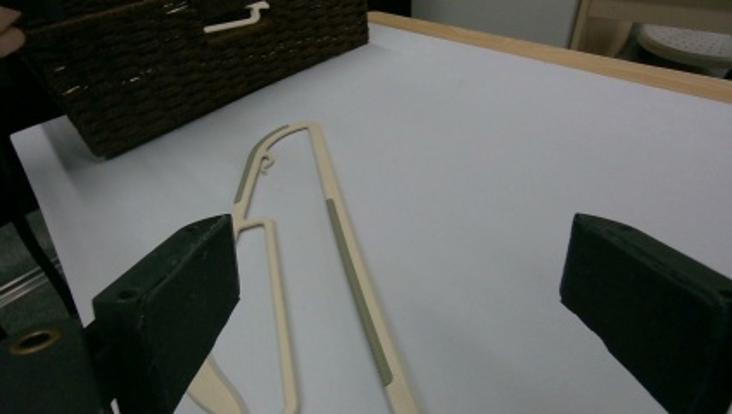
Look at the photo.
- What depth would a depth sensor at the camera report for point (570, 106)? No need to be exact.
- Around 36 cm.
- Can the camera see the basket right now?
- Yes.
- How far back from the lens is point (337, 173)? No need to be exact.
- Around 32 cm.
